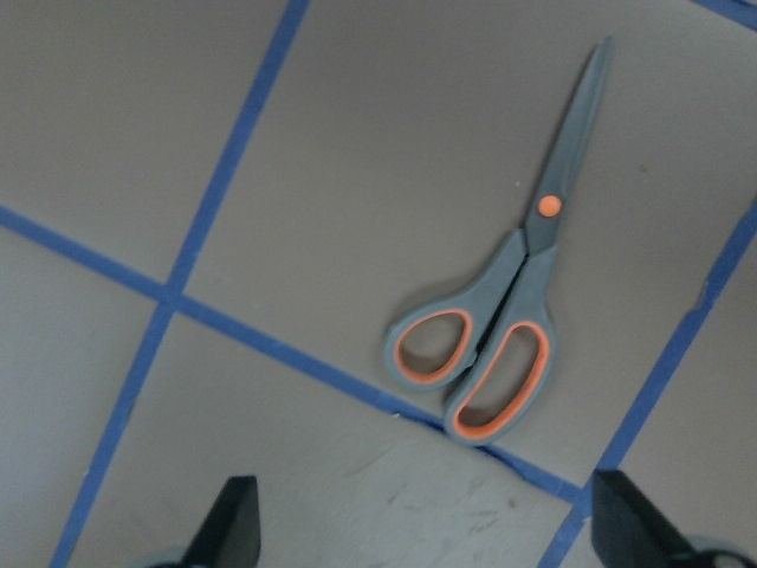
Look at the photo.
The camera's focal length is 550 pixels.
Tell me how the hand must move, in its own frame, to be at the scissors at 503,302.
4.8 centimeters right, then 3.8 centimeters up, then 11.9 centimeters forward
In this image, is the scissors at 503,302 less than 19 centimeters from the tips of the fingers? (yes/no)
Yes
